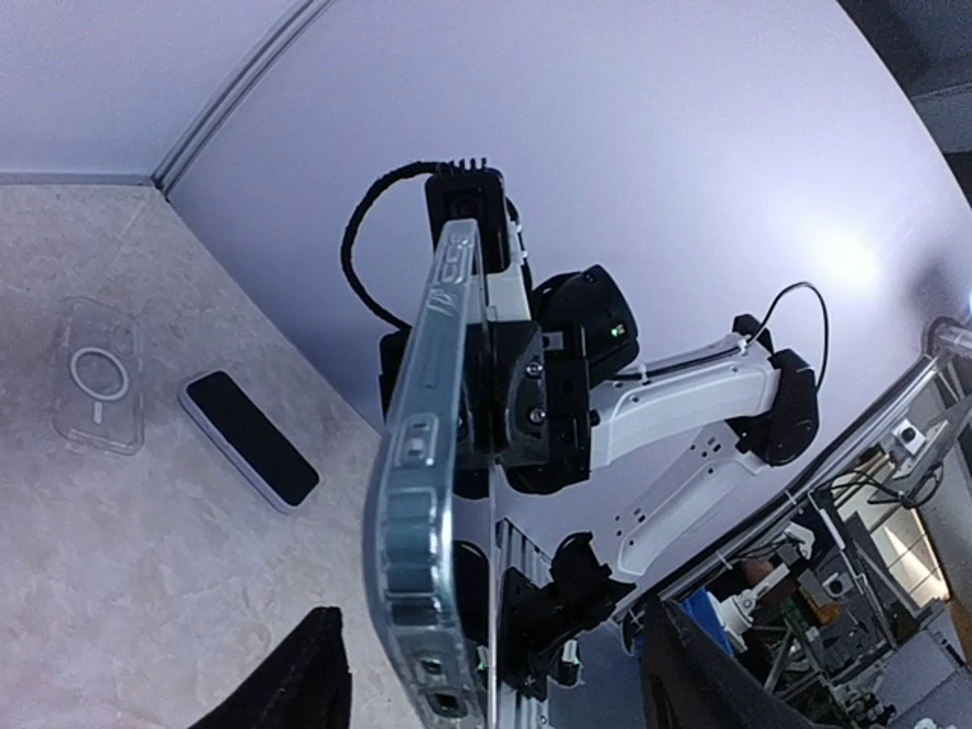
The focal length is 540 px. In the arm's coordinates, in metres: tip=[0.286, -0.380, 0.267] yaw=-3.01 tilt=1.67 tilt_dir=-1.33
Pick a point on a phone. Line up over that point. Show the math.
Phone: at (214, 401)
Going straight down, the gripper lands: below the image
Gap right in the image ≈ -0.114 m
Gap up in the image ≈ 0.341 m
Image right, in the arm's axes = (cos(yaw), sin(yaw)) = (cos(-3.01), sin(-3.01)) = (-0.991, -0.131)
Image up, in the arm's axes = (-sin(yaw), cos(yaw)) = (0.131, -0.991)
Move = gap right · image right + gap up · image up = -0.114 · (-0.991, -0.131) + 0.341 · (0.131, -0.991) = (0.158, -0.323) m
New position = tip + move = (0.286, -0.380) + (0.158, -0.323) = (0.444, -0.703) m
Distance to move = √(0.158² + (-0.323)²) = 0.360 m
Lined up already (within 0.02 m)? 0.360 ≥ 0.02, so no
